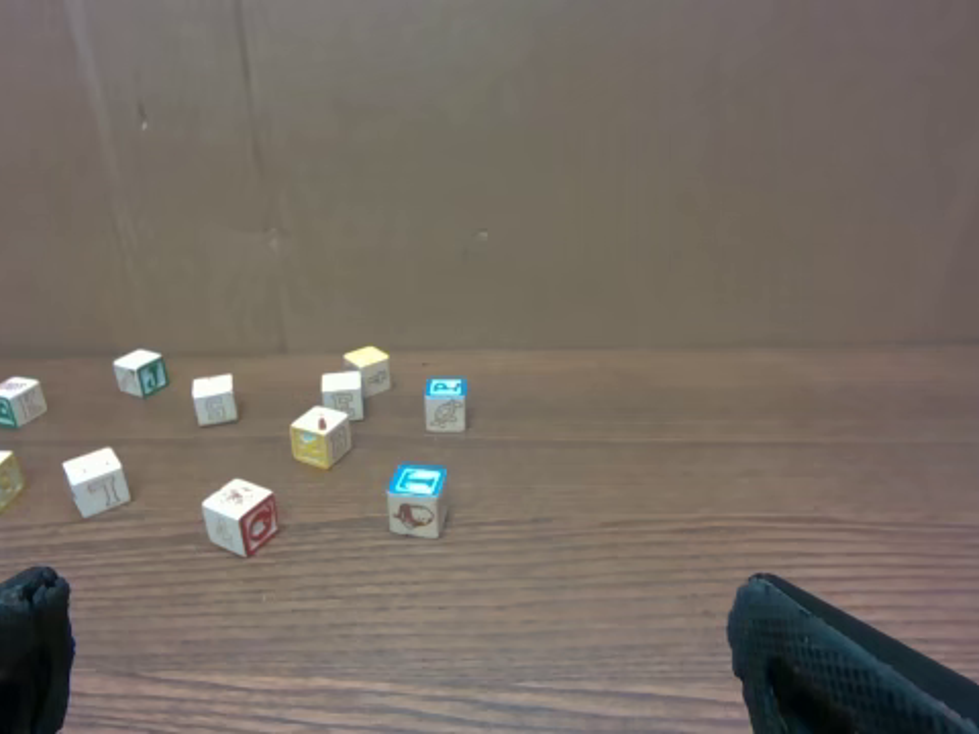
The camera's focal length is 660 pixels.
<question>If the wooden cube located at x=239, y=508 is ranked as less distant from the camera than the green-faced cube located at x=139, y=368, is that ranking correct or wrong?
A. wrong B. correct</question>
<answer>B</answer>
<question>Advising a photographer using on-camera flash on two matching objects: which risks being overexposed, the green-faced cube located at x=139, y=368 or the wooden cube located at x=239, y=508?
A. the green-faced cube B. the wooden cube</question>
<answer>B</answer>
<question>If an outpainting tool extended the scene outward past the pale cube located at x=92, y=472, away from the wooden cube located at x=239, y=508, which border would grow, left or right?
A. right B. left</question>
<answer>B</answer>
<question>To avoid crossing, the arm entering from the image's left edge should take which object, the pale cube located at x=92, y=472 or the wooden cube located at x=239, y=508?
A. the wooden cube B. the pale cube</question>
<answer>B</answer>
